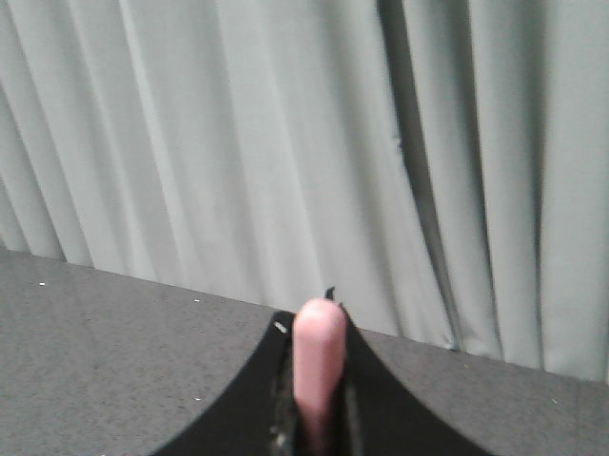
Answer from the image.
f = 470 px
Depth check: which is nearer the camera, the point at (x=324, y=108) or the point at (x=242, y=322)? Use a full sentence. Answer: In the depth comparison of the point at (x=324, y=108) and the point at (x=242, y=322), the closer one is the point at (x=324, y=108).
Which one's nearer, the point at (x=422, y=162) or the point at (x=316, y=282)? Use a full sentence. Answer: Comparing the point at (x=422, y=162) with the point at (x=316, y=282), the nearer to the camera is the point at (x=422, y=162).
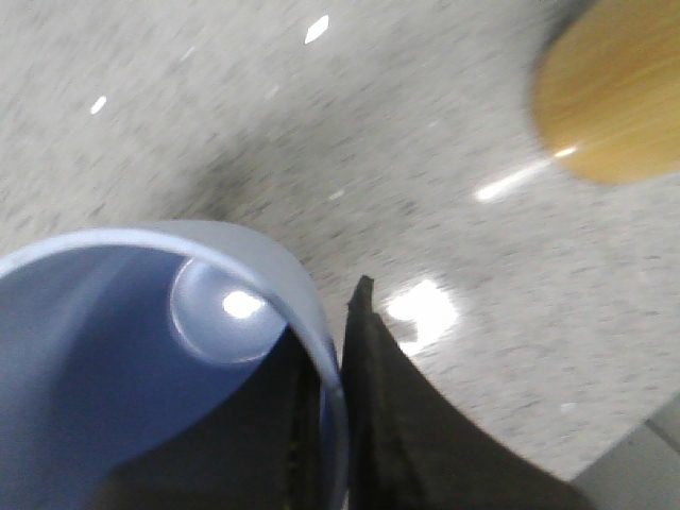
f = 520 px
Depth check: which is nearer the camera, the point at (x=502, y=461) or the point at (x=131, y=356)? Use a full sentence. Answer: In the depth comparison of the point at (x=502, y=461) and the point at (x=131, y=356), the closer one is the point at (x=502, y=461).
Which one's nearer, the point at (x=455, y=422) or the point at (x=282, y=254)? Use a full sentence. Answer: Comparing the point at (x=455, y=422) with the point at (x=282, y=254), the nearer to the camera is the point at (x=455, y=422).
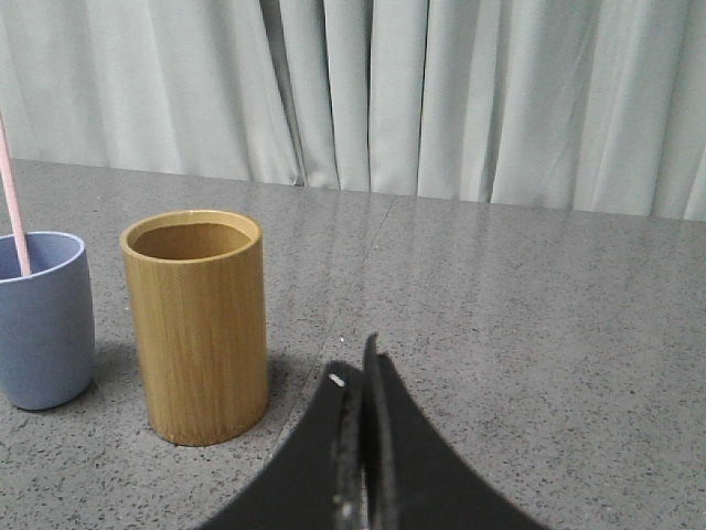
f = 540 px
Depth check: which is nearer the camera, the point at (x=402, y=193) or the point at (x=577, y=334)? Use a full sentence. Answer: In the depth comparison of the point at (x=402, y=193) and the point at (x=577, y=334), the closer one is the point at (x=577, y=334).
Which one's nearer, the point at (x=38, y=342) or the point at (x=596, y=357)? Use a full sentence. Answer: Comparing the point at (x=38, y=342) with the point at (x=596, y=357), the nearer to the camera is the point at (x=38, y=342).
